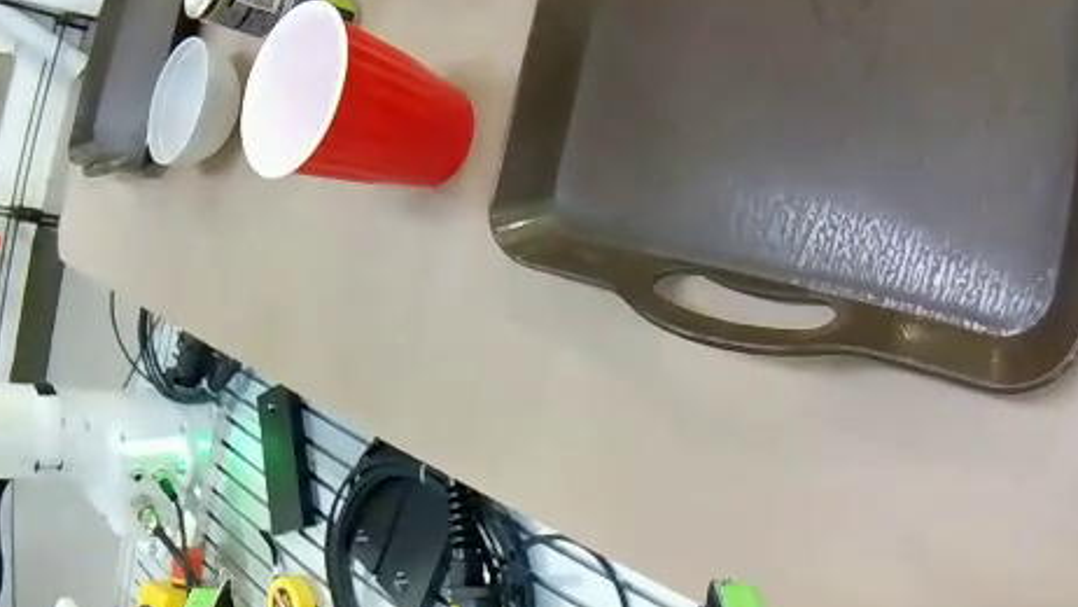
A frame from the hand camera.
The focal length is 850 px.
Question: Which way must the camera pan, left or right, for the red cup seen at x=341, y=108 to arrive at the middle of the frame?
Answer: left

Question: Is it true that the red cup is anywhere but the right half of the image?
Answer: yes

